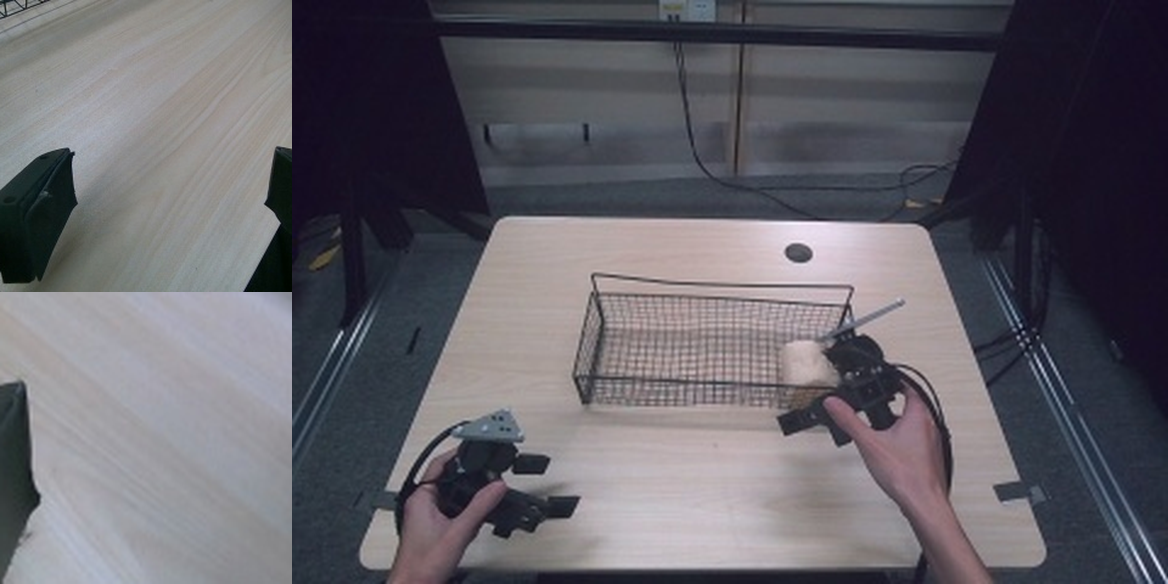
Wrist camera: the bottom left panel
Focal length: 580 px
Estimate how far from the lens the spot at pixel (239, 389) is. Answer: 20.6 centimetres
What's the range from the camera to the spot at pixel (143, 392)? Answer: 22.2 centimetres
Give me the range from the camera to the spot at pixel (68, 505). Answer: 23.5 centimetres
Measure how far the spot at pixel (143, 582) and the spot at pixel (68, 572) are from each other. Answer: 3.2 centimetres
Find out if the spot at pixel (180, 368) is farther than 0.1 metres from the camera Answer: Yes
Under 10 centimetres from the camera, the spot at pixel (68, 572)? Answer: No
